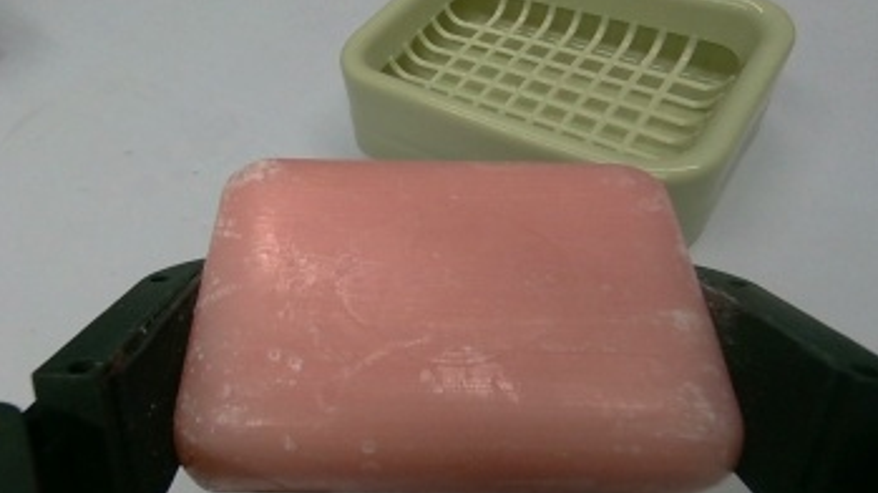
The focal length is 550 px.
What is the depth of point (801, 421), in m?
0.067
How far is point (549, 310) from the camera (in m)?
0.072
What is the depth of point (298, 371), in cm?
6.8
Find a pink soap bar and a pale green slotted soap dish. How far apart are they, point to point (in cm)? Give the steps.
Pink soap bar: pixel (456, 340), depth ≈ 7.0 cm
Pale green slotted soap dish: pixel (514, 64), depth ≈ 19.4 cm
Difference in the image plane ≈ 8.9 cm
Depth difference = 19.4 - 7.0 = 12.4 cm
Straight-line distance = √(difference in the image plane² + depth difference²) = √(8.9² + 12.4²) = 15.3 cm
